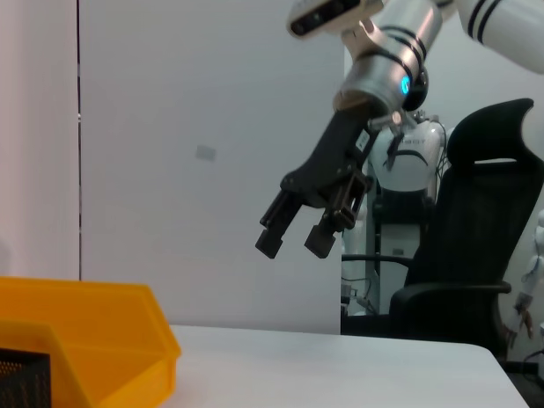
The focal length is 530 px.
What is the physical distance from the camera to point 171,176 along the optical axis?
80.5cm

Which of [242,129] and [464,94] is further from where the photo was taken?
[464,94]

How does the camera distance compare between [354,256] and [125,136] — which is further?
[354,256]

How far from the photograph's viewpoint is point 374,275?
2.48 metres

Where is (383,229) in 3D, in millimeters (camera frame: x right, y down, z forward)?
(514, 116, 2482)

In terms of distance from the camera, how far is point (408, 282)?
75.21 inches

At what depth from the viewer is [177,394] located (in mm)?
554

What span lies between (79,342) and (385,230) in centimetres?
209.9

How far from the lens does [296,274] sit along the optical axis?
79.0 centimetres

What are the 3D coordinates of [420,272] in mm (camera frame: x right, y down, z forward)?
(518, 239, 1883)

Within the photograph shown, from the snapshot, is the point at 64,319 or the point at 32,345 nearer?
the point at 32,345

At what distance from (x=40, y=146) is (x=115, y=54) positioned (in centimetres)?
17.9

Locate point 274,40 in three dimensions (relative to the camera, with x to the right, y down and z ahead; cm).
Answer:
(0.3, -23.5, 77.6)

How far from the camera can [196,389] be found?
0.56 m

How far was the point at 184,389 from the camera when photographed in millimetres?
565

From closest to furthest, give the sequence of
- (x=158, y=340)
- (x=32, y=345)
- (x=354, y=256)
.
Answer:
(x=32, y=345)
(x=158, y=340)
(x=354, y=256)

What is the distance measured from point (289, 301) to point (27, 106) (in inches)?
17.62

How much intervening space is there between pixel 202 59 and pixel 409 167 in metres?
1.63

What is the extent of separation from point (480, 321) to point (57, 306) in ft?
4.19

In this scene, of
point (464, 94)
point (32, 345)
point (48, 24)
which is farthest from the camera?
point (464, 94)

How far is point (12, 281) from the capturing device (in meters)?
0.53

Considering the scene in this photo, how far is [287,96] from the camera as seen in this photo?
0.78 m

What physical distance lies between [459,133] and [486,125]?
0.11 meters
